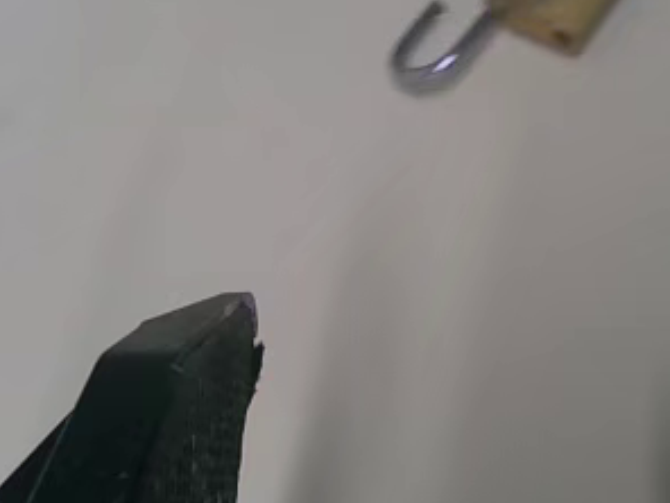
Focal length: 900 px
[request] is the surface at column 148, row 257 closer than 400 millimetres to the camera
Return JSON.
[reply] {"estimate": true}
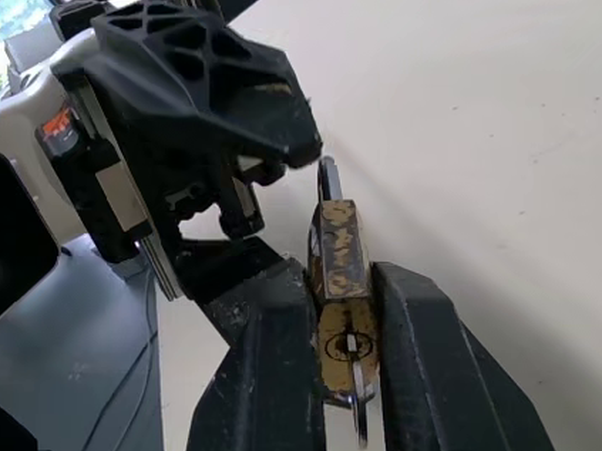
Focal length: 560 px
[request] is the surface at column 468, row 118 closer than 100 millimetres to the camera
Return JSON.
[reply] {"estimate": false}
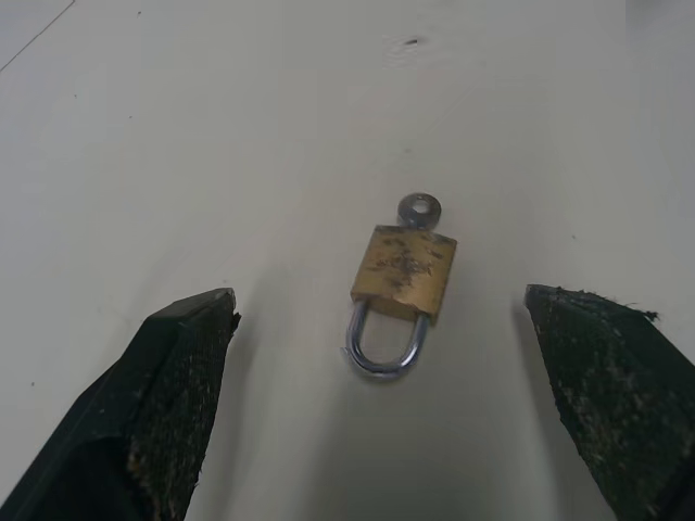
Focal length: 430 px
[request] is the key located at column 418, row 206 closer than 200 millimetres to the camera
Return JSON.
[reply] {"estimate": true}
